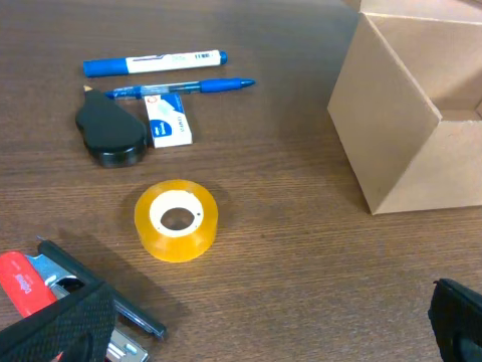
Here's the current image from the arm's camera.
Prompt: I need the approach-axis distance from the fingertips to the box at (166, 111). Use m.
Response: Around 0.205 metres to go.

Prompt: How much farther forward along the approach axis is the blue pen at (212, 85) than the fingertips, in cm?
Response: Still 25.7 centimetres.

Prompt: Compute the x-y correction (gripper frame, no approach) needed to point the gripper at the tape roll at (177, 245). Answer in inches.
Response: It's 2.5 inches left and 2.2 inches down.

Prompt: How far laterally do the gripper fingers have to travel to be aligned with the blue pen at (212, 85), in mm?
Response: From here, 63 millimetres left.

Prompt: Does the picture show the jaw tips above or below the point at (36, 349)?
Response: The jaw tips appear above the point at (36, 349) in the picture.

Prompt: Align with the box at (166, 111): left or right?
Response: For the box at (166, 111), it's left.

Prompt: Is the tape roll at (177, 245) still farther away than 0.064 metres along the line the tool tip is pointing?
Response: Yes.

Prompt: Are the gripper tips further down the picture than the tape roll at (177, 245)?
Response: Yes.

